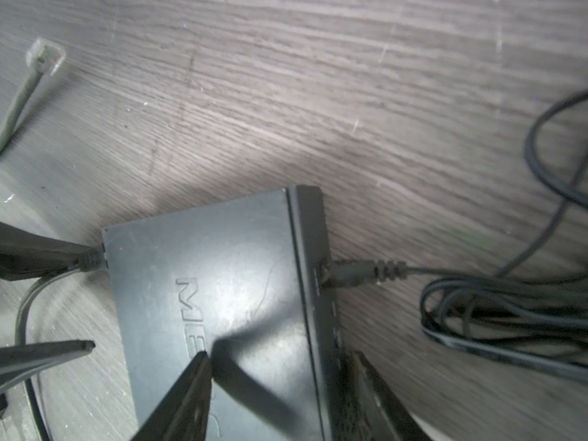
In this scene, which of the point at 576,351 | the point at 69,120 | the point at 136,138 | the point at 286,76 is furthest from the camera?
the point at 69,120

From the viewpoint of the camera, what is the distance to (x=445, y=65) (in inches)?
3.01

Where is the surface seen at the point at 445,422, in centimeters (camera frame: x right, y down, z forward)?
(5.2, 6.5, 8.6)

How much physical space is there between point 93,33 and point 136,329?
0.159 meters

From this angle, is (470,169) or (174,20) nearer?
(470,169)

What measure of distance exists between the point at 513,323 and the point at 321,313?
0.185 feet

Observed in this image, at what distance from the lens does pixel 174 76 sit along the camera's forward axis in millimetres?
121

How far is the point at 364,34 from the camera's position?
0.278 ft

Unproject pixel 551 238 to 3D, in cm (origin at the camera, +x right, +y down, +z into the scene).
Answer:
(7.2, 0.5, 7.1)

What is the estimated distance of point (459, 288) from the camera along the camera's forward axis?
0.077 m

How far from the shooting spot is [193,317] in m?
0.094

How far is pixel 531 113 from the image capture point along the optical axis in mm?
70

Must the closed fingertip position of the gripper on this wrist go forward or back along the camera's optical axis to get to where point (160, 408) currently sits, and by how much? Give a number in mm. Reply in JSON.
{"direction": "back", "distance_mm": 28}

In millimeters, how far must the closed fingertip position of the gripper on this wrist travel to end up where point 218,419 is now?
33

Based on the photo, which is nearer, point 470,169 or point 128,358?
point 470,169

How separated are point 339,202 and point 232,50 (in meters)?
0.077

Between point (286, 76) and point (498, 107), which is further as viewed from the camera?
point (286, 76)

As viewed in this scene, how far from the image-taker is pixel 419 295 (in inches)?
3.36

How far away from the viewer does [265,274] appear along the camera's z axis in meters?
0.079

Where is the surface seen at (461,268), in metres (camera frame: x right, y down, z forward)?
(0.053, 0.014, 0.080)

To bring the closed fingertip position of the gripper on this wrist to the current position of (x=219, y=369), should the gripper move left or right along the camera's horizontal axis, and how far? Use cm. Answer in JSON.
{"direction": "left", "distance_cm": 2.4}

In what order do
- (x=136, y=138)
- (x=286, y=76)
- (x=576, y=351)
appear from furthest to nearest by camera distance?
(x=136, y=138), (x=286, y=76), (x=576, y=351)

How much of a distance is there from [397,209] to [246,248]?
0.053 m

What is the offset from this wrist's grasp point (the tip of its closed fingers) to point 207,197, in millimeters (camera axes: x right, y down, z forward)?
(-39, -61, 26)

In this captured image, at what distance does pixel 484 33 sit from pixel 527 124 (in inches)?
1.08

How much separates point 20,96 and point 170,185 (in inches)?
5.69

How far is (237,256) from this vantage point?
0.271 feet
